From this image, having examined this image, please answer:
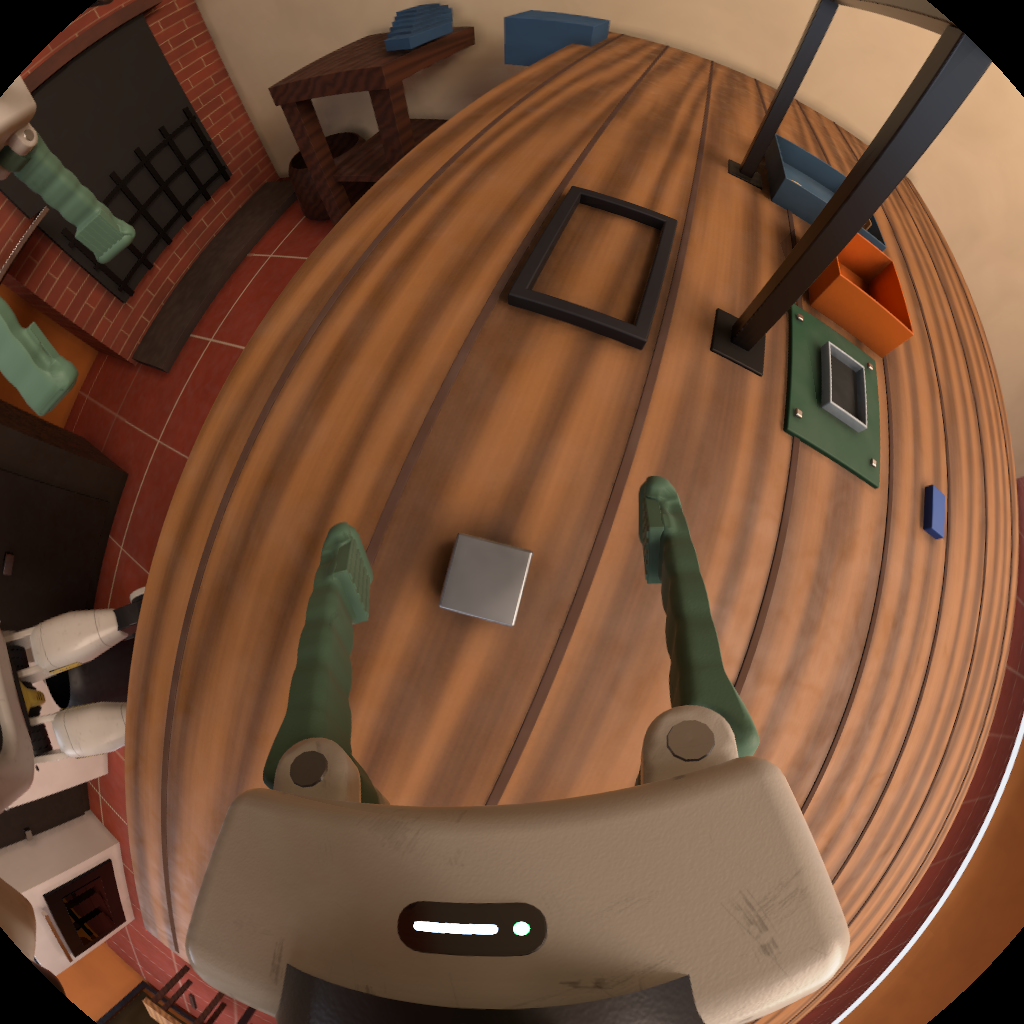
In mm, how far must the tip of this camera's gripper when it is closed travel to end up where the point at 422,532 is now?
99

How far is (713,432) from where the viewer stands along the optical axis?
0.274 meters

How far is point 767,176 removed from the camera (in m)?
0.353

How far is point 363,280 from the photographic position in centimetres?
29.9

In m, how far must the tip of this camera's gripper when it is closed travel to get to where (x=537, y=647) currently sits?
0.108

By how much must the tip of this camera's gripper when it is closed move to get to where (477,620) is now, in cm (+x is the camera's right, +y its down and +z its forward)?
(-1.6, 6.2, 7.3)

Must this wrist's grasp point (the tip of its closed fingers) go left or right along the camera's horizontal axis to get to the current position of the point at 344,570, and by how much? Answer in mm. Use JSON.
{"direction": "left", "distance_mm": 57}

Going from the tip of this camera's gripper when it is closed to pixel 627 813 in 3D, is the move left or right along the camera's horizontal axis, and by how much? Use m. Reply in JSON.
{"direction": "right", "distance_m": 0.022}

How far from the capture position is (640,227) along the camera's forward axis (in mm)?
313

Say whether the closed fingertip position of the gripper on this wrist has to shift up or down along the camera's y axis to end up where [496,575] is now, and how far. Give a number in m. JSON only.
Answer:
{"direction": "down", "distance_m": 0.028}

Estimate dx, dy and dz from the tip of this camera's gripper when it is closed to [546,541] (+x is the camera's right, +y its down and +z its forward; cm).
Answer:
(2.8, 1.1, 8.2)

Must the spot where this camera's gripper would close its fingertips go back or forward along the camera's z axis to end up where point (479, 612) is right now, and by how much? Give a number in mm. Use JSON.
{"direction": "forward", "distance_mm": 45}

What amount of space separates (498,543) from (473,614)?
43 mm

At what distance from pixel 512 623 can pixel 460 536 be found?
58mm

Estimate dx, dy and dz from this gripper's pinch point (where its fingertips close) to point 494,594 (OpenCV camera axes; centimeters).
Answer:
(-0.4, 3.9, 4.7)

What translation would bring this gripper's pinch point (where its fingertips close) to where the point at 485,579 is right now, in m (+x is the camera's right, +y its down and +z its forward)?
(-0.009, 0.030, 0.048)

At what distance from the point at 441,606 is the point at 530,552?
2.37 inches

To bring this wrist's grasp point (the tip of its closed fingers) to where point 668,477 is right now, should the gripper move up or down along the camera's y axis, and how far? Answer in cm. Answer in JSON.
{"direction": "up", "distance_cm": 3.3}

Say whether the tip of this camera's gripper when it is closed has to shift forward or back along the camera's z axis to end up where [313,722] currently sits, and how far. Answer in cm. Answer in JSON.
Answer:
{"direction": "back", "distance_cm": 9.9}

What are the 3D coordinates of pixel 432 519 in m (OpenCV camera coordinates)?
(-0.053, 0.005, 0.261)
